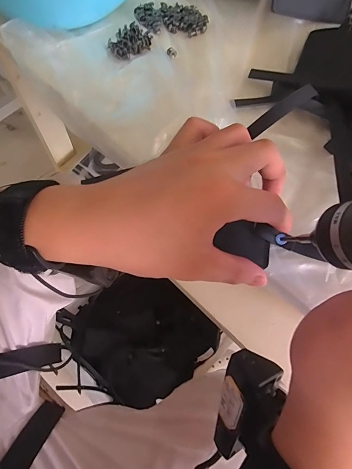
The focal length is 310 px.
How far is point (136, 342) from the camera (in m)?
0.71
